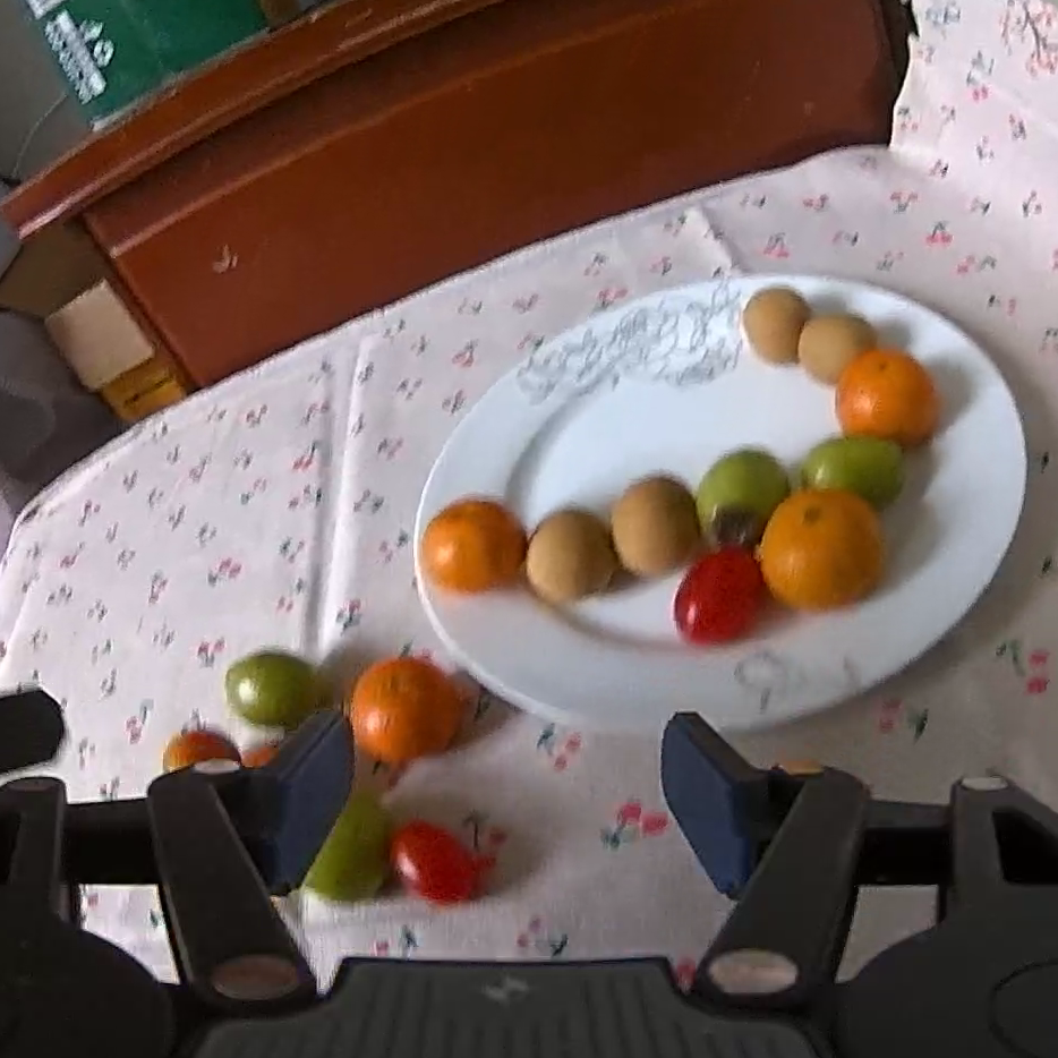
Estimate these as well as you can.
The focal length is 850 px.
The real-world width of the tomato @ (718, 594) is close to 24 millimeters.
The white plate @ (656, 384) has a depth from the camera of 315 millimeters.
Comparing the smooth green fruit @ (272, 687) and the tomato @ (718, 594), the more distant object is the smooth green fruit.
